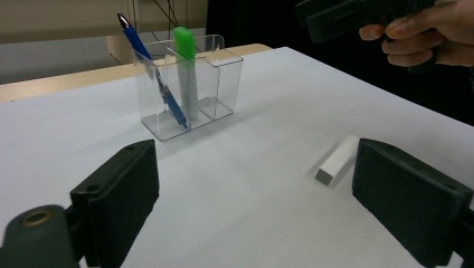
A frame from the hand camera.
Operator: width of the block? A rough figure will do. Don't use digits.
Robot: Two centimetres.
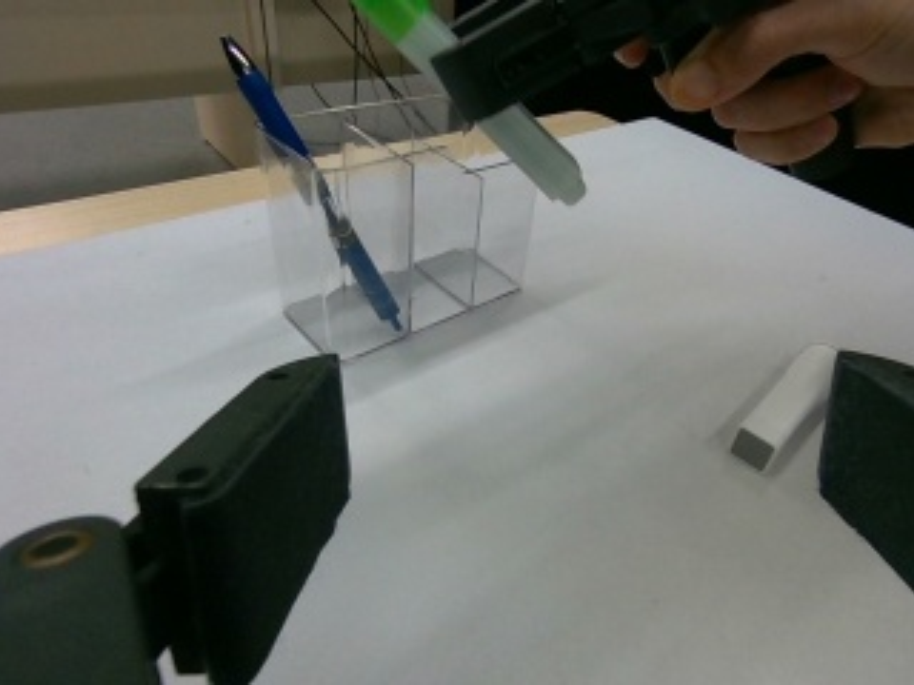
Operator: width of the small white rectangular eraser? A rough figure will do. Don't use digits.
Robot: Two centimetres.
